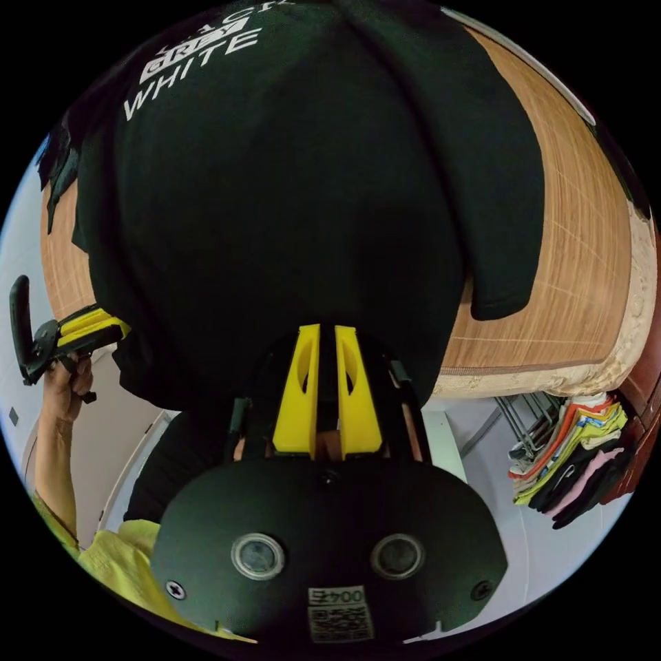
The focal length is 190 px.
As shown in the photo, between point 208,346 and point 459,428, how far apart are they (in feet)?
6.769

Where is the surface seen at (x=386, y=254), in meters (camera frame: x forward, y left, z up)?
(0.138, -0.045, 0.063)

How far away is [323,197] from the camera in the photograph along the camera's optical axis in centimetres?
12.3

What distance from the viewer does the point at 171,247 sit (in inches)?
5.67

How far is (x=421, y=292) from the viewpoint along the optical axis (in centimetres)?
14.8

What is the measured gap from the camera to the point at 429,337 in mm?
166

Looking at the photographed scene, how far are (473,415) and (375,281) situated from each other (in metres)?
1.932

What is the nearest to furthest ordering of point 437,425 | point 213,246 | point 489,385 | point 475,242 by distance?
point 475,242 → point 213,246 → point 489,385 → point 437,425

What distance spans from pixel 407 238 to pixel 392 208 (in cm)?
2.6

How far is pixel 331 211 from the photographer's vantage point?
0.418 ft

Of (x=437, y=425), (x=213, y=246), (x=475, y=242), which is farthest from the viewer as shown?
(x=437, y=425)

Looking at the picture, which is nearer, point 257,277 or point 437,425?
point 257,277

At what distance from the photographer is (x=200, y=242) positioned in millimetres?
142

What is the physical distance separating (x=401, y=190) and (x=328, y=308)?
0.370ft

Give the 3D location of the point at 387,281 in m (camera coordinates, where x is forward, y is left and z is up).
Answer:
(0.148, -0.047, 0.043)

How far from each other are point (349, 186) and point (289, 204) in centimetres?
4.8

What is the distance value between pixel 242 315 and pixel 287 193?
11.5 centimetres

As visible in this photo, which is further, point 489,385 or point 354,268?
point 489,385

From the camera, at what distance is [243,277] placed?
156 mm

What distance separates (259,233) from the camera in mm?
138

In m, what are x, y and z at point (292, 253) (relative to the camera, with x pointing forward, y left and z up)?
(0.144, 0.029, 0.066)

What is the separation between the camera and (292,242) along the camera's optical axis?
0.461 feet

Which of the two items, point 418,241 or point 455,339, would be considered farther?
point 455,339
